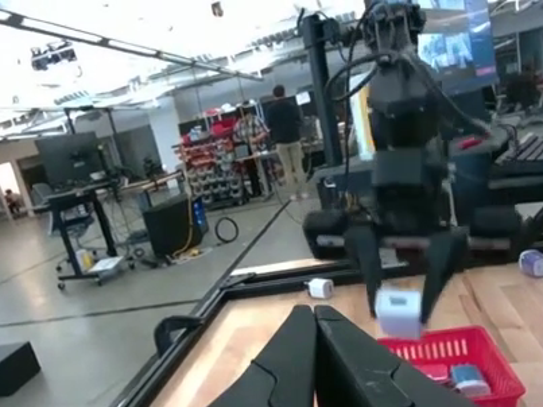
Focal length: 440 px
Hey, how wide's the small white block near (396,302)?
1.3 in, roughly.
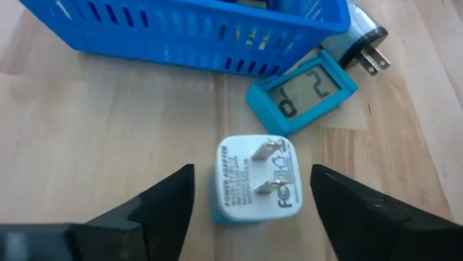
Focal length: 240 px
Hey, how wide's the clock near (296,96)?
1.3 in, roughly.
